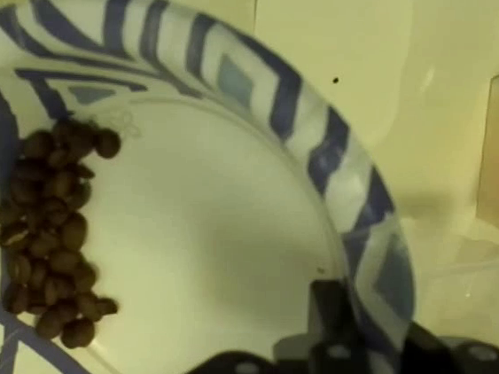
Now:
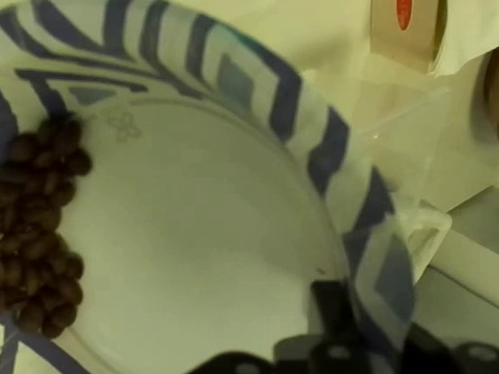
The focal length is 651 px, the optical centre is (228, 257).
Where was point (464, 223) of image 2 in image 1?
out of view
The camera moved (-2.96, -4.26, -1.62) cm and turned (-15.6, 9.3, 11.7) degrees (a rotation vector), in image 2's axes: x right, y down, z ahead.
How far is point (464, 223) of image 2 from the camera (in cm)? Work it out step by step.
In image 1: out of view, so can't triangulate
Estimated depth ≈ 101.8 cm
